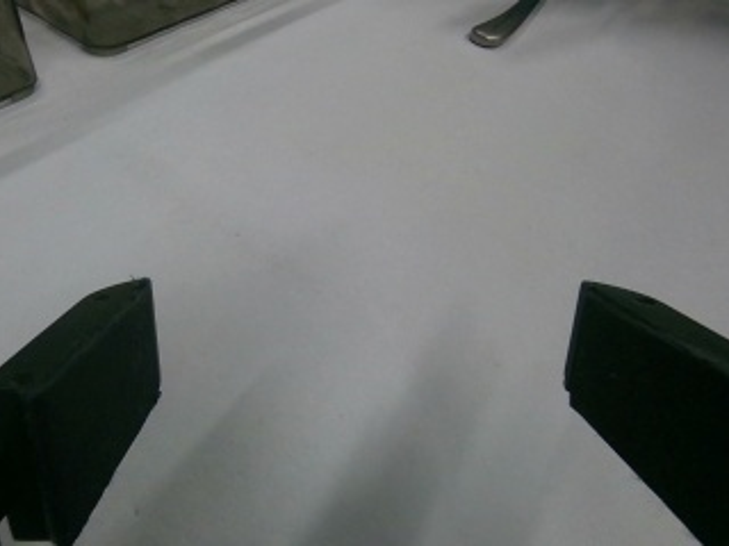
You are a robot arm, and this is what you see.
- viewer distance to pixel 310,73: 22.4 centimeters
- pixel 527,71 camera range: 27.2 centimeters
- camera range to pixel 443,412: 13.7 centimeters
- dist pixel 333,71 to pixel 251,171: 8.3 centimeters
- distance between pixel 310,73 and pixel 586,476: 18.9 centimeters
